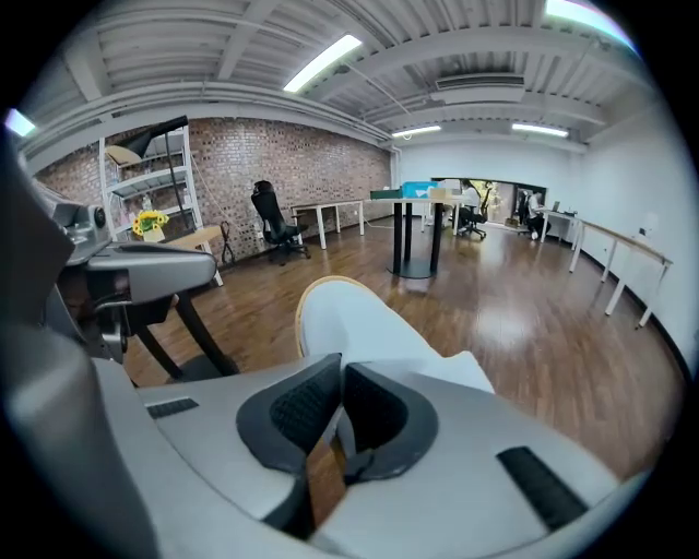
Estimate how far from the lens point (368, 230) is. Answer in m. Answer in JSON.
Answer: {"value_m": 3.96}
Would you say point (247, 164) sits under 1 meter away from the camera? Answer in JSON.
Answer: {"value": false}
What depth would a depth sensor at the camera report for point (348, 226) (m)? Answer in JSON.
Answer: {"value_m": 4.41}
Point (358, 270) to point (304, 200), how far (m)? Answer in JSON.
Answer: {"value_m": 2.20}
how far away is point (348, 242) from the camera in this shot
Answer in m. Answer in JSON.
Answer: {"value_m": 3.01}
